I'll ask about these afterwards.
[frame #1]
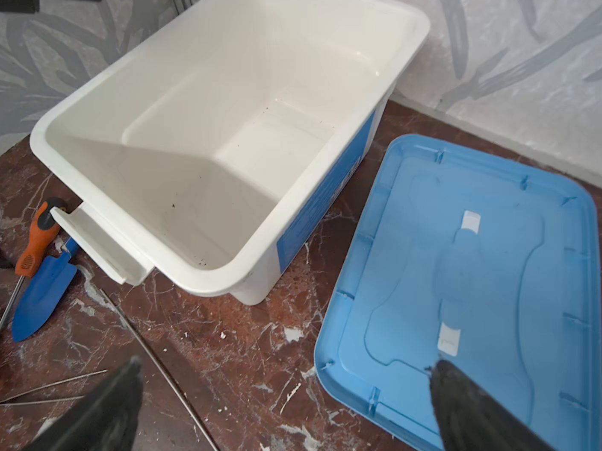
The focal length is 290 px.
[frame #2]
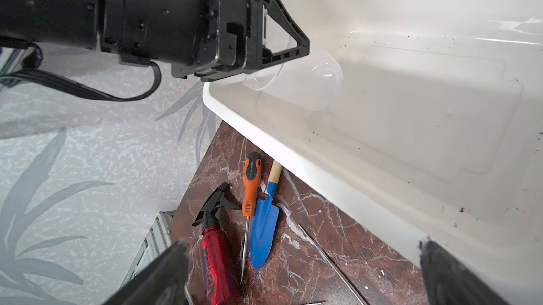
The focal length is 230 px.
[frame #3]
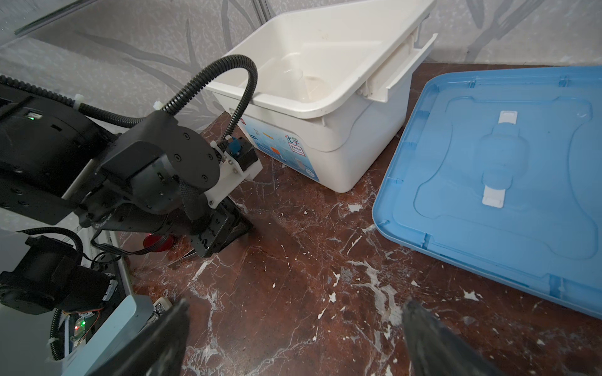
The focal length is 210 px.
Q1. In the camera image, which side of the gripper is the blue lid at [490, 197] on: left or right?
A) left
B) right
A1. B) right

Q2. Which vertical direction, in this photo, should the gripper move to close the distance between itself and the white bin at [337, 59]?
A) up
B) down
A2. A) up

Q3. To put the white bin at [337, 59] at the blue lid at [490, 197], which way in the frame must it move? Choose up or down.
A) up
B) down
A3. B) down

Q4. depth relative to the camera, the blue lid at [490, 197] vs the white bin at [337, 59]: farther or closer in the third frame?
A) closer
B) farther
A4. A) closer

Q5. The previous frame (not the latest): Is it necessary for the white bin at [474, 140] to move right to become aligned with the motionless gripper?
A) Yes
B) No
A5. B) No

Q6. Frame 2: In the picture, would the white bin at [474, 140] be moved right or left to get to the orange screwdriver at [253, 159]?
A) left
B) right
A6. A) left

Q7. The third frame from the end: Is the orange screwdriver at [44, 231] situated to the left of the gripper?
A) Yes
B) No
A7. A) Yes

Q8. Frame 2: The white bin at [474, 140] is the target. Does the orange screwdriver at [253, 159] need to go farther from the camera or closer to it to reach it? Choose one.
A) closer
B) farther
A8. A) closer

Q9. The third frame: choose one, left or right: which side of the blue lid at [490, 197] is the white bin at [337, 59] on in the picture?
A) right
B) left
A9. B) left

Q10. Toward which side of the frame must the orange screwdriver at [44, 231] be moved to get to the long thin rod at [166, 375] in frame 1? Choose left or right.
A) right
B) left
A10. A) right

